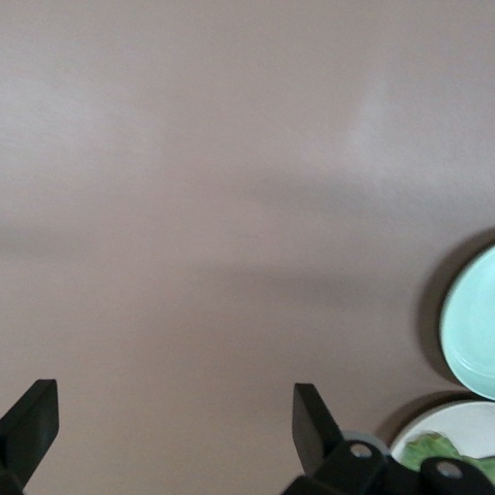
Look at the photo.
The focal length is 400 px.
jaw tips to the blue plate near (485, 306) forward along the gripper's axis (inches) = 10.5
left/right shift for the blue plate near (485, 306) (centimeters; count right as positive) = 31.8
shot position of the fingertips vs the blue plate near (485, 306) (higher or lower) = lower
